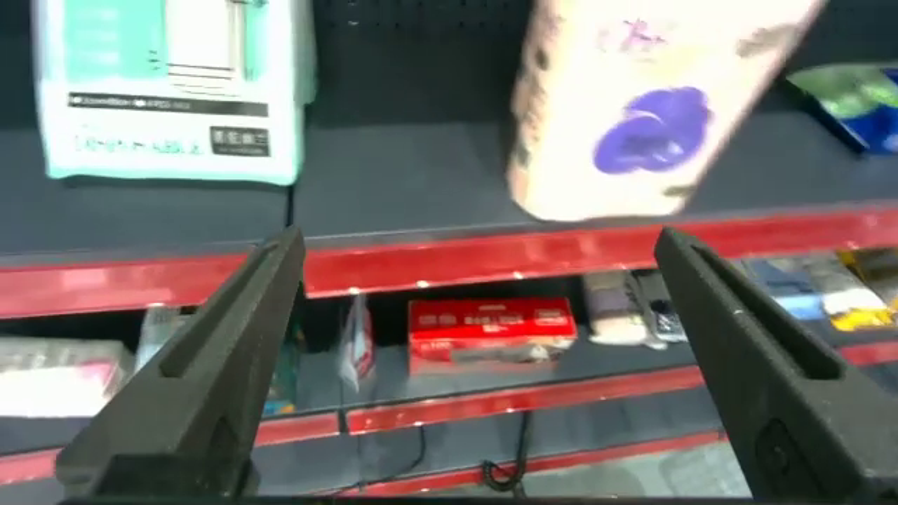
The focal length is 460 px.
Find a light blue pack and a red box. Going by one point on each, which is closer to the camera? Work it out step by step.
Light blue pack: at (176, 77), depth ≈ 33.5 cm
Red box: at (469, 334), depth ≈ 63.4 cm
Compare the depths: 33.5 < 63.4
Closer to the camera: light blue pack
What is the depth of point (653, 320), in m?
0.762
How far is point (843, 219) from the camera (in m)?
0.418
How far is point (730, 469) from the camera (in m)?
1.228
